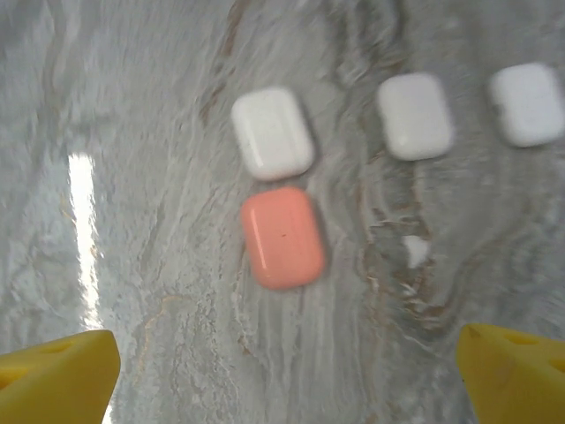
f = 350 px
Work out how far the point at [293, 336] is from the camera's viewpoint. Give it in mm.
210mm
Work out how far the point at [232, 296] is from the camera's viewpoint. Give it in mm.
211mm
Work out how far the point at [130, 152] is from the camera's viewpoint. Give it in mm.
220mm
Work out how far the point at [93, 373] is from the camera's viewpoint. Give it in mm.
83mm
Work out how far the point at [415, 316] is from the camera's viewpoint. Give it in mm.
221mm
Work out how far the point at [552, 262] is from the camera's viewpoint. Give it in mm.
237mm
